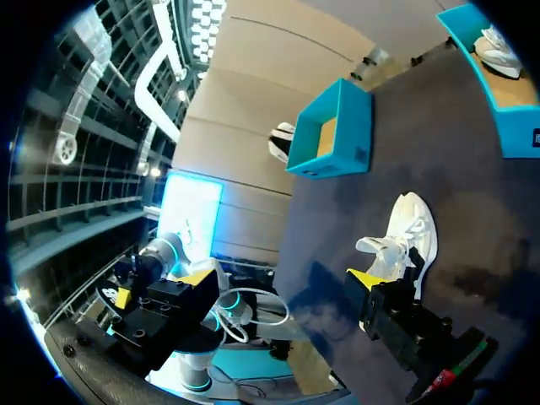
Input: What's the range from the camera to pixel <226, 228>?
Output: approximately 2021 millimeters
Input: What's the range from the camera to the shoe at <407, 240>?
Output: approximately 251 millimeters
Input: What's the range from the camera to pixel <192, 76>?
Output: approximately 3990 millimeters
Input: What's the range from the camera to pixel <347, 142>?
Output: approximately 455 millimeters
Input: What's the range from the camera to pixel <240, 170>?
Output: approximately 1989 millimeters
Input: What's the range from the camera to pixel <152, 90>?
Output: approximately 3254 millimeters
